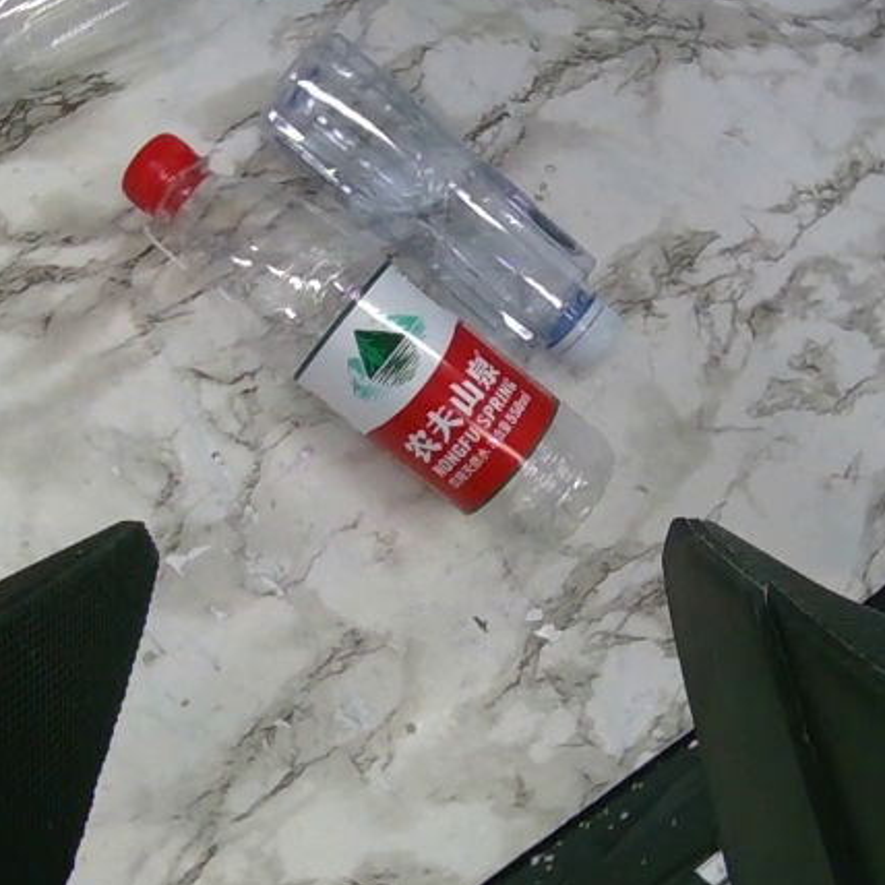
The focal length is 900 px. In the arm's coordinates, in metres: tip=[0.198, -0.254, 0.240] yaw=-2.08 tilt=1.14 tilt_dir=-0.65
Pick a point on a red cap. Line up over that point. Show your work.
Red cap: pixel (166, 172)
Spot straight below the gripper: (249, 606)
Error right in the image ~ -0.046 m
Error up in the image ~ 0.162 m
Image right, in the arm's axes = (cos(yaw), sin(yaw)) = (cos(-2.08), sin(-2.08)) = (-0.487, -0.873)
Image up, in the arm's axes = (-sin(yaw), cos(yaw)) = (0.873, -0.487)
Move = error right * image right + error up * image up = -0.046 * (-0.487, -0.873) + 0.162 * (0.873, -0.487) = (0.164, -0.039) m
Target = tip + move = (0.198, -0.254) + (0.164, -0.039) = (0.362, -0.293) m
Distance to move = sqrt(0.164**2 + (-0.039)**2) = 0.169 m
Lined up to begin with (within 0.02 m)? 0.169 >= 0.02, so no
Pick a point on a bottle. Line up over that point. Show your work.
Bottle: pixel (402, 369)
Spot straight below the gripper: (249, 606)
Error right in the image ~ 0.047 m
Error up in the image ~ 0.087 m
Image right, in the arm's axes = (cos(yaw), sin(yaw)) = (cos(-2.08), sin(-2.08)) = (-0.487, -0.873)
Image up, in the arm's axes = (-sin(yaw), cos(yaw)) = (0.873, -0.487)
Move = error right * image right + error up * image up = 0.047 * (-0.487, -0.873) + 0.087 * (0.873, -0.487) = (0.053, -0.083) m
Target = tip + move = (0.198, -0.254) + (0.053, -0.083) = (0.251, -0.337) m
Distance to move = sqrt(0.053**2 + (-0.083)**2) = 0.098 m
Lined up to begin with (within 0.02 m)? 0.098 >= 0.02, so no
